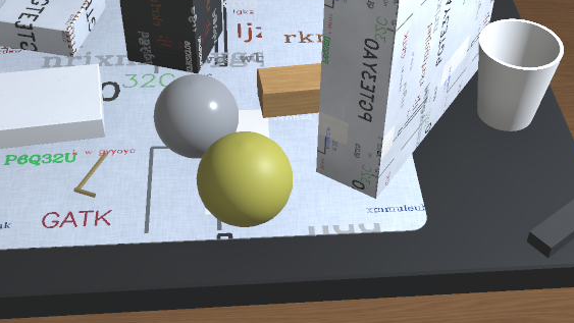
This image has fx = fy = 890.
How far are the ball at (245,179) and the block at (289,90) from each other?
0.144m
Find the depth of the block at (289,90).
0.747m
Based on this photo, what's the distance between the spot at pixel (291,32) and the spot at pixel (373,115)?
0.237m
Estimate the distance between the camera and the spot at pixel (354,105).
0.647m
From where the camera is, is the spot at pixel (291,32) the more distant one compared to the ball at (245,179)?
yes
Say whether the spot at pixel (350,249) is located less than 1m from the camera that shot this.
yes
